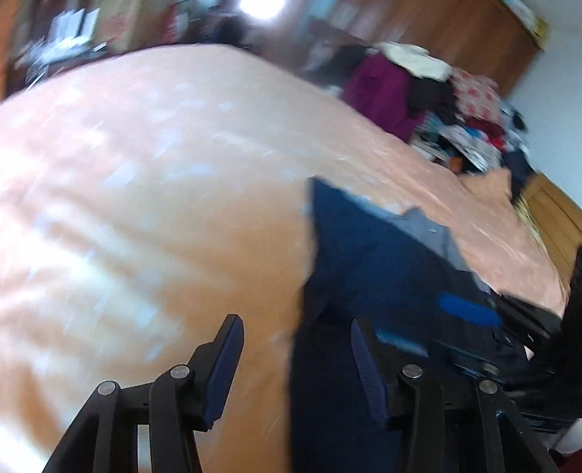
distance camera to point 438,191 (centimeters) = 69.6
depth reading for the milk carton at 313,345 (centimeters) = not found
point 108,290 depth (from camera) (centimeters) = 16.6
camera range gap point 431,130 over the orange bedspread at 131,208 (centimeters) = 118.4
